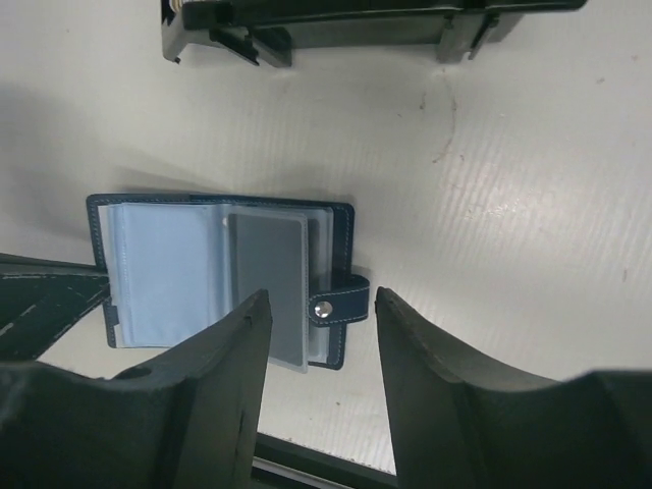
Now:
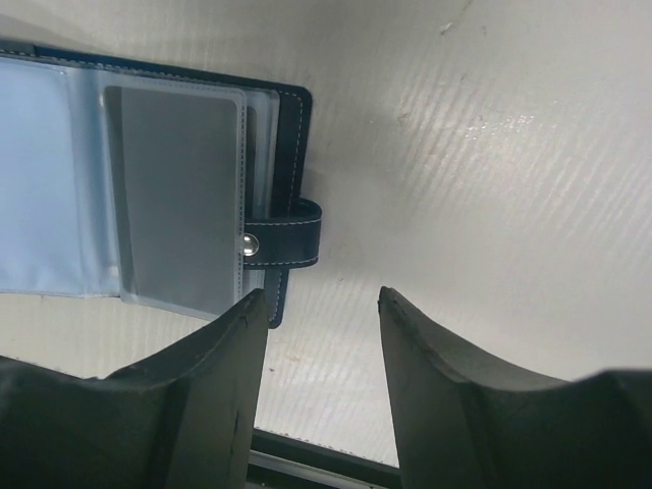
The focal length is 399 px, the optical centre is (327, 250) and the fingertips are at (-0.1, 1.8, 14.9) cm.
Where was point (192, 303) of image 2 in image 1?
[277, 353]
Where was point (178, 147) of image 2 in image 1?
[270, 247]
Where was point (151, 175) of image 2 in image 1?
[253, 266]
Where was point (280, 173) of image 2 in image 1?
[336, 260]
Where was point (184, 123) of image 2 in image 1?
[274, 232]
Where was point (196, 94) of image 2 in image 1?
[281, 214]
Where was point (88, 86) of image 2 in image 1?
[218, 214]
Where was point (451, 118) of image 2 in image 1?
[449, 213]
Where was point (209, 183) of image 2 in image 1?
[289, 270]
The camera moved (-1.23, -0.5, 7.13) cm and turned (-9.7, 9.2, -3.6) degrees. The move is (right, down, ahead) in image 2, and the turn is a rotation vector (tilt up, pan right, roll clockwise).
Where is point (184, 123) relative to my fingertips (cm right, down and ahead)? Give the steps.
Same point in image 1: (274, 232)
Lens distortion: small
Without the rotation = (274, 232) rotated by (9.7, -9.2, 3.6) degrees = (208, 155)
Parallax in y = 155 − 123 = 32 px
Pixels from centre = 155 − 250 = -95 px
Depth = (focal length × move down − pixels from centre × move ahead) ÷ parallax = (399 × (-0.5) − (-95) × 7.13) ÷ 32 = (-199.5 − (-677.35)) ÷ 32 = 477.85 ÷ 32 = 14.9 cm
Right of the camera = (x − centre x) × depth ÷ focal length = (184 − 327) × 14.9 ÷ 399 = -5.3 cm
Down from the camera = (y − centre y) × depth ÷ focal length = (123 − 250) × 14.9 ÷ 399 = -4.7 cm
Offset = (right, down, depth) − fingertips = (-5.3, -4.7, 14.9) − (-0.1, 1.8, 14.9) = (-5.2, -6.5, 0.0) cm
Would the fingertips close on that exact spot? no
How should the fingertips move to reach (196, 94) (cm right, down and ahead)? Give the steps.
Same point in image 1: (281, 214)
Lens distortion: small
Without the rotation = (281, 214) rotated by (9.7, -9.2, 3.6) degrees = (216, 137)
Parallax in y = 137 − 94 = 43 px
Pixels from centre = 137 − 250 = -113 px
Depth = (focal length × move down − pixels from centre × move ahead) ÷ parallax = (399 × (-0.5) − (-113) × 7.13) ÷ 43 = (-199.5 − (-805.69)) ÷ 43 = 606.19 ÷ 43 = 14.1 cm
Right of the camera = (x − centre x) × depth ÷ focal length = (196 − 327) × 14.1 ÷ 399 = -4.6 cm
Down from the camera = (y − centre y) × depth ÷ focal length = (94 − 250) × 14.1 ÷ 399 = -5.5 cm
Offset = (right, down, depth) − fingertips = (-4.6, -5.5, 14.1) − (-0.1, 1.8, 14.9) = (-4.5, -7.3, -0.8) cm
Would the fingertips close on that exact spot? no
